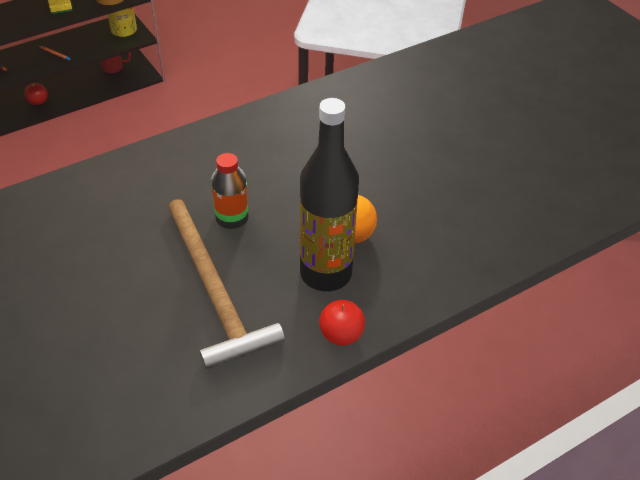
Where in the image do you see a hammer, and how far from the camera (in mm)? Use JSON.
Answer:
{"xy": [220, 300], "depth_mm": 1094}

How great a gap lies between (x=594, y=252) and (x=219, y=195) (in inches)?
22.77

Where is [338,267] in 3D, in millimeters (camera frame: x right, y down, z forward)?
(26, 38, 1107)

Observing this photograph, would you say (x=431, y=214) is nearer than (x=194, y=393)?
No

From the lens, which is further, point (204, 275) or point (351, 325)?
point (204, 275)

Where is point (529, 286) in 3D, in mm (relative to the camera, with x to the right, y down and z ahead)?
(310, 69, 1184)

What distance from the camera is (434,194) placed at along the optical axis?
1.28 metres

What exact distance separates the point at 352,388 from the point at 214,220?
2.817ft

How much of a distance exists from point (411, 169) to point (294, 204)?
0.21m

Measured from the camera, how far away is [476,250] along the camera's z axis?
1200 millimetres

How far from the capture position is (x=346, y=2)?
2288mm

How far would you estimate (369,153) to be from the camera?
134.4 centimetres

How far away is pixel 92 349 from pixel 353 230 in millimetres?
383

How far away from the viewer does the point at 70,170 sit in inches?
51.24

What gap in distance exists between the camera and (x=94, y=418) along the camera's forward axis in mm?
997

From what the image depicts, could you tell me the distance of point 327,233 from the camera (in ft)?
3.45

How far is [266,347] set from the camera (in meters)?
1.06
